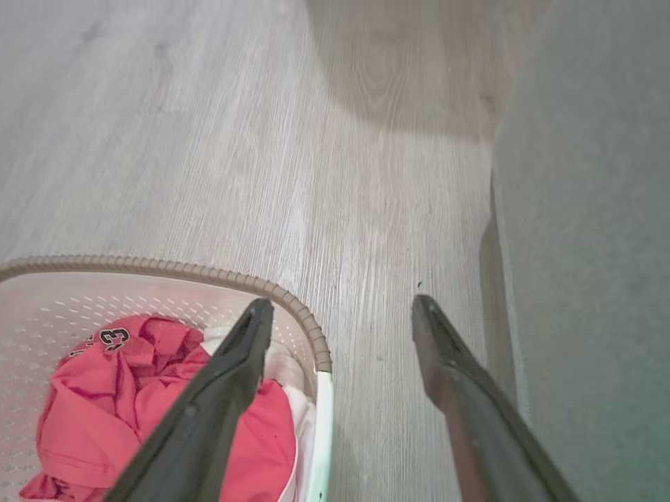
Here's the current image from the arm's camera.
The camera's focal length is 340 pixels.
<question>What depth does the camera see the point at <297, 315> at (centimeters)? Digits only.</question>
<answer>22</answer>
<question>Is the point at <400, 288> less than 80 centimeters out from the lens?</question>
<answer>Yes</answer>
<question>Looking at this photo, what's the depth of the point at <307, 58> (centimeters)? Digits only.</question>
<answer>55</answer>
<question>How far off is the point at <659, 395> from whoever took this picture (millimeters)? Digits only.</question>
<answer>124</answer>
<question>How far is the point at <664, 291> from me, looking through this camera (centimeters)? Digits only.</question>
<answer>13</answer>
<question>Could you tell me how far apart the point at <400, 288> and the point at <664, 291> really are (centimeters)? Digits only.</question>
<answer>25</answer>
